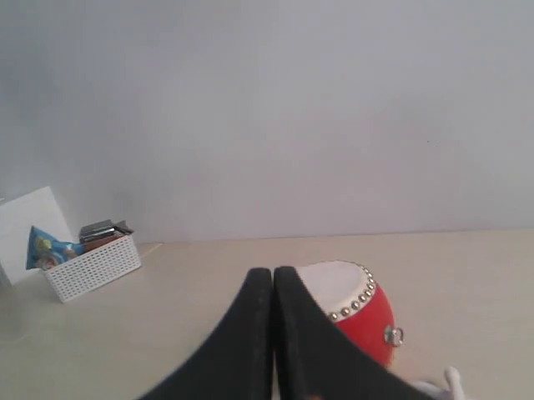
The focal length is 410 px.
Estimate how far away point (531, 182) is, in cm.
58.5
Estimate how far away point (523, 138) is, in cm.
56.6
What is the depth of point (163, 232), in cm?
106.5
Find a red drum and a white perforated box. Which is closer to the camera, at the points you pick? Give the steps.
Red drum: pixel (344, 287), depth ≈ 42.1 cm
White perforated box: pixel (77, 277), depth ≈ 91.1 cm
Depths: 42.1 < 91.1
Answer: red drum
